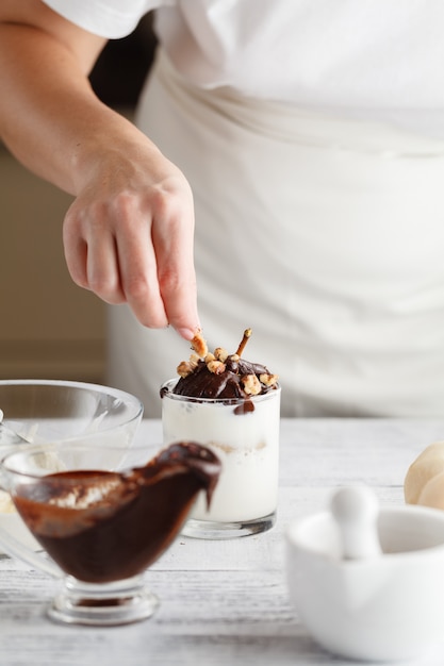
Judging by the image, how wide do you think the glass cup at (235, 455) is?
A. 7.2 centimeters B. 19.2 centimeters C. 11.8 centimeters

A.

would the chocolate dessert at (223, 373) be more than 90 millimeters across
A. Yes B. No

B.

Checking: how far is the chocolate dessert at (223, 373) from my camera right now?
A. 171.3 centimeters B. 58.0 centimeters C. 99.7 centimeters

C.

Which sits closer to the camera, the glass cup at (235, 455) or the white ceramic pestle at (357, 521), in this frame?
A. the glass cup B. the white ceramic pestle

B.

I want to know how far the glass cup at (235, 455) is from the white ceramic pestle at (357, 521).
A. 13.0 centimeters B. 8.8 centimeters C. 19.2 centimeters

C.

